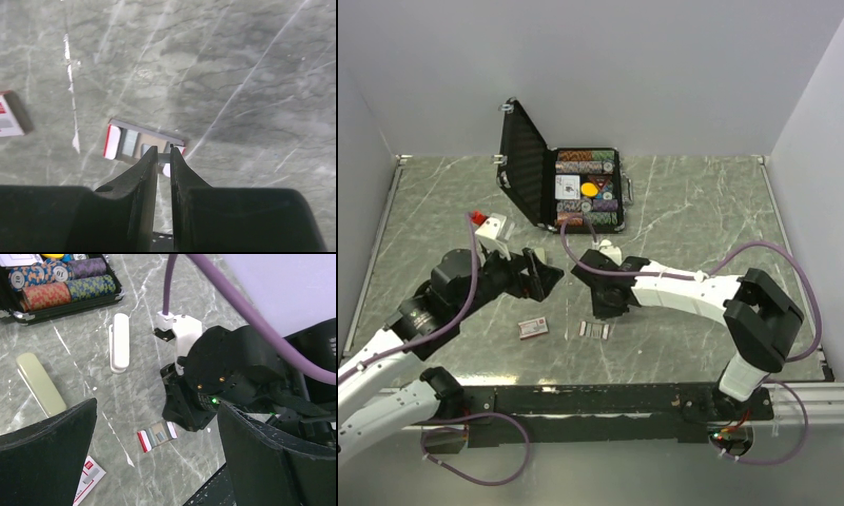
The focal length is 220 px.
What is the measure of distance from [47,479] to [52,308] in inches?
14.23

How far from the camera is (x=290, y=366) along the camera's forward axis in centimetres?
19.6

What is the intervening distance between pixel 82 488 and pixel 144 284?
17.80 inches

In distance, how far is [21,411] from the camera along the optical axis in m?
0.322

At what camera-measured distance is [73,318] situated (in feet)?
1.351

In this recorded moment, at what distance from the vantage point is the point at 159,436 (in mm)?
403

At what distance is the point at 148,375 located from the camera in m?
0.440

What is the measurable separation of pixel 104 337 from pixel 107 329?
22 millimetres

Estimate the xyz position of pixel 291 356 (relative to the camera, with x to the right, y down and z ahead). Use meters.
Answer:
(0.065, -0.013, 0.113)

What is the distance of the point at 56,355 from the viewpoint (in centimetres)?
37.4

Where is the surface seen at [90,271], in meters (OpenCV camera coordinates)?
(-0.152, -0.213, 0.419)

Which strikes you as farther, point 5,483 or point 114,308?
point 114,308

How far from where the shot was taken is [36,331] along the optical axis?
37.3 centimetres

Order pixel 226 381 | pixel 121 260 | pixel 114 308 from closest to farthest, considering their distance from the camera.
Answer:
pixel 226 381, pixel 114 308, pixel 121 260

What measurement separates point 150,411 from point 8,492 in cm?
34.8

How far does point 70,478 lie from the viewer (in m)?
0.109

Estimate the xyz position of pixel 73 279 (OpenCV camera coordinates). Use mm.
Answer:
(-182, -194, 409)

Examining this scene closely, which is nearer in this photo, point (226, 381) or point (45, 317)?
point (226, 381)

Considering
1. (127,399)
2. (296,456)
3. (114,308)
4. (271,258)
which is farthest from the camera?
(271,258)

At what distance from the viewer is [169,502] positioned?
369 mm

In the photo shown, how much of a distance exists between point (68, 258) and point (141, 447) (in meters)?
0.406

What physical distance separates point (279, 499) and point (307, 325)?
73.0cm
